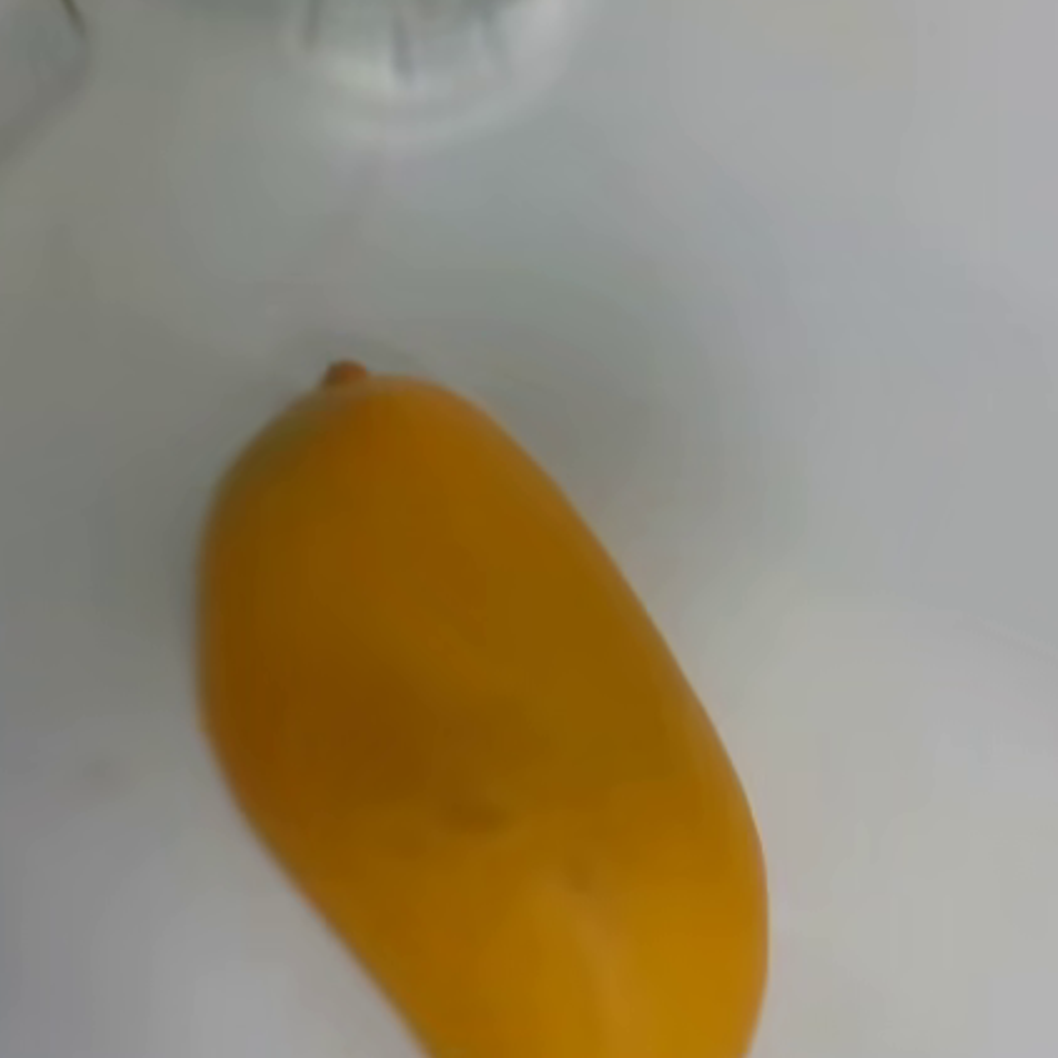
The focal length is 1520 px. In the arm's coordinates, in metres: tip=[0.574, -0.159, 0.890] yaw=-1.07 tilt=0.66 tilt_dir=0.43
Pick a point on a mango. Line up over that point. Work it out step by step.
Mango: pixel (480, 748)
Spot straight below the gripper: (454, 928)
Gap right in the picture ≈ 0.003 m
Gap up in the picture ≈ 0.022 m
Picture right, in the arm's axes = (cos(yaw), sin(yaw)) = (cos(-1.07), sin(-1.07)) = (0.480, -0.877)
Picture up, in the arm's axes = (-sin(yaw), cos(yaw)) = (0.877, 0.480)
Move = gap right * picture right + gap up * picture up = 0.003 * (0.480, -0.877) + 0.022 * (0.877, 0.480) = (0.021, 0.008) m
Target = tip + move = (0.574, -0.159) + (0.021, 0.008) = (0.595, -0.151) m
Length of the move = sqrt(0.021^2 + 0.008^2) = 0.022 m
Lined up already (within 0.02 m)? 0.022 >= 0.02, so no
